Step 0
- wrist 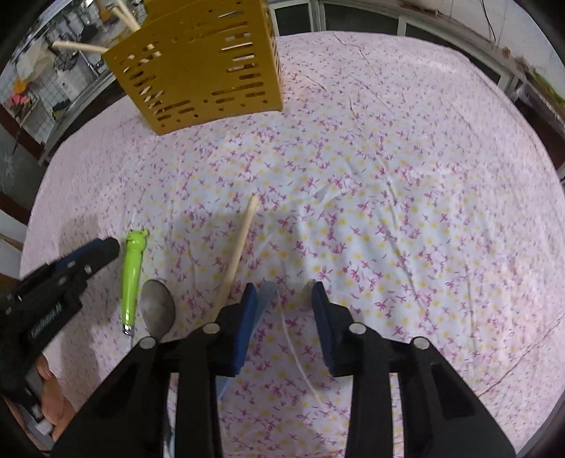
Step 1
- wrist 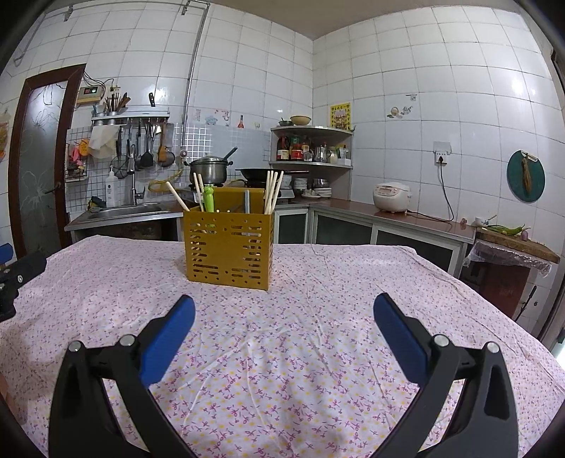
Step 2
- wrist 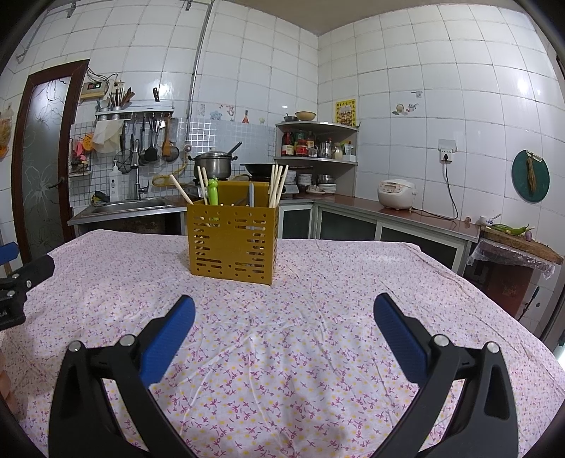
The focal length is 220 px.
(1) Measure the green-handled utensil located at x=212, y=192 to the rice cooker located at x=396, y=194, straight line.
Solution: Looks like 120.3 centimetres.
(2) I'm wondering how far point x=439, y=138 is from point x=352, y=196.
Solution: 95.1 centimetres
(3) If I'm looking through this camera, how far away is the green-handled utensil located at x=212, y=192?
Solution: Depth: 38.6 centimetres.
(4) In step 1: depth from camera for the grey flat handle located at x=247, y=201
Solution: 39.7 centimetres or so.
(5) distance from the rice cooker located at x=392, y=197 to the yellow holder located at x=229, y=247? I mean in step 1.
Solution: I get 121.4 centimetres.
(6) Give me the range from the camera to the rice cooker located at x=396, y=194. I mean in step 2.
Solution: Depth: 122.6 centimetres.
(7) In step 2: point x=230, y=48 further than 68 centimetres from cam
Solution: yes
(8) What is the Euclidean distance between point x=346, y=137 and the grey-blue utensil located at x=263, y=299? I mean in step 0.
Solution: Around 14.2 centimetres, point to point.
